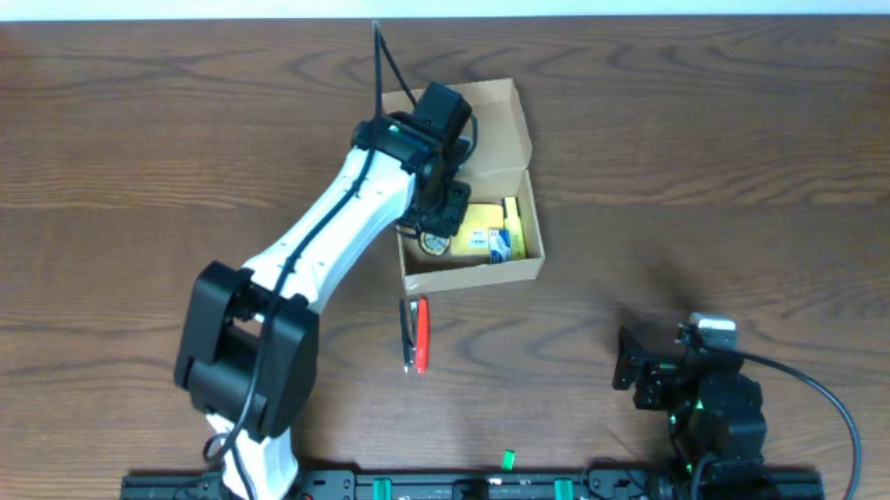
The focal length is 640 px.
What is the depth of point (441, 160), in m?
0.61
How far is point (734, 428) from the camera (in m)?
0.58
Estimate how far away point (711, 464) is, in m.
0.61
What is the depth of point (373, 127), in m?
0.59
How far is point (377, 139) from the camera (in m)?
0.58
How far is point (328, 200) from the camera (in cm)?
53.0
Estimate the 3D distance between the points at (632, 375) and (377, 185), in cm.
39.2
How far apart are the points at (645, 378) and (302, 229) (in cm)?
43.2
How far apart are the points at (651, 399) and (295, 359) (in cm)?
45.6
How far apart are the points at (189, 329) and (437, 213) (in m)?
0.35
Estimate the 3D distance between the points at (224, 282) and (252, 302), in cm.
3.1
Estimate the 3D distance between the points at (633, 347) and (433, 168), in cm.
32.5
